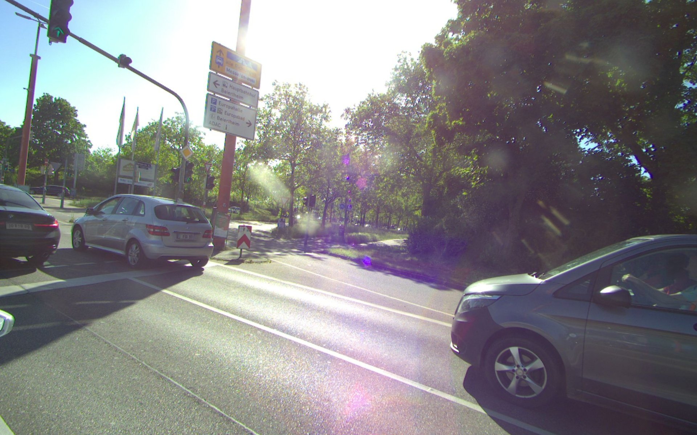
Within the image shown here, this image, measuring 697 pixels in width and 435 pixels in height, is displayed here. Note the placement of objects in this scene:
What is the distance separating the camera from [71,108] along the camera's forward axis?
5559 cm

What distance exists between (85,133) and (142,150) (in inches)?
373

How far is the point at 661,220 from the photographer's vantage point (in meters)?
13.0

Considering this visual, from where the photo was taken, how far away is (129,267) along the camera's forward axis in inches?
316

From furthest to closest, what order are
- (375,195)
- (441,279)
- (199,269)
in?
(375,195)
(441,279)
(199,269)

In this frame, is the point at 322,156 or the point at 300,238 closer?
the point at 300,238

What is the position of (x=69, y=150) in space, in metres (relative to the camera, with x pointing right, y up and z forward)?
(-41.44, 10.86, 52.96)

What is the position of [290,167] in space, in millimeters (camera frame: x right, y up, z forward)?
(-6923, 6637, 41476)

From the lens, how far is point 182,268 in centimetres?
871

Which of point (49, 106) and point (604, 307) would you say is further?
point (49, 106)

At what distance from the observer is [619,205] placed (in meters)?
14.0

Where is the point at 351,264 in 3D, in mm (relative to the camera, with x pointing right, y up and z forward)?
(48, -1494, 15044)

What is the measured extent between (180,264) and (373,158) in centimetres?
2606

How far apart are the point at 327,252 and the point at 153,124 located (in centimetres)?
3163

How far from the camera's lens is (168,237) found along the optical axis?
7639 millimetres

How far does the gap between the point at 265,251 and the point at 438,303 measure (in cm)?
917

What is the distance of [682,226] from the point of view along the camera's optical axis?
14.1m

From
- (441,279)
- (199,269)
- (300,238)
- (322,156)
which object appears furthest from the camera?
(322,156)

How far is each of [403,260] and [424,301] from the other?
25.6 feet

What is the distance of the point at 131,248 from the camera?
7914mm

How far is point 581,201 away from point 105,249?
56.2 ft

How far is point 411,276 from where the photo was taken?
519 inches

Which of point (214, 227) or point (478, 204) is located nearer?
point (214, 227)
